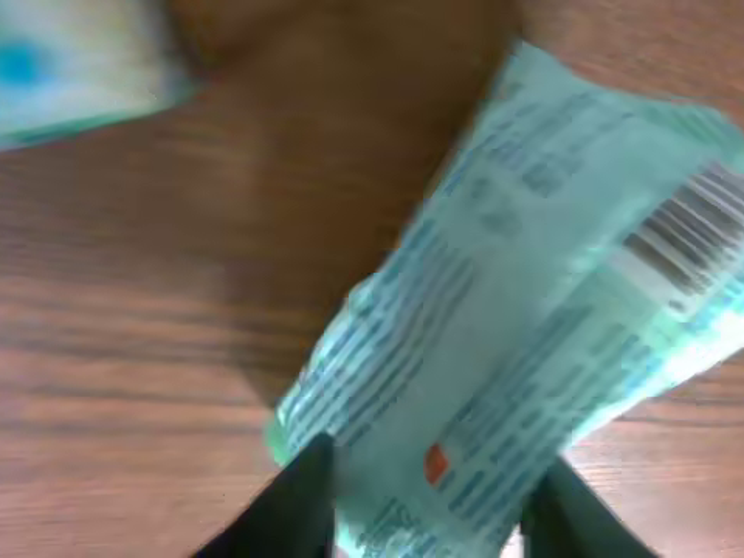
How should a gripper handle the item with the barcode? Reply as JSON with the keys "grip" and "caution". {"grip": "close gently across its narrower width", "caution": "avoid squeezing hard, as the thin wrapper could tear or the contents could be crushed"}
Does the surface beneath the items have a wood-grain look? Yes, it does
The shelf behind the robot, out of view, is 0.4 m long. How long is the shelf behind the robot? The shelf behind the robot is 0.4 m long.
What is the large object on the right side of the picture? A crinkled plastic packet
Is the target, the point near column 578, row 312, left or right of where the fingers are? Right
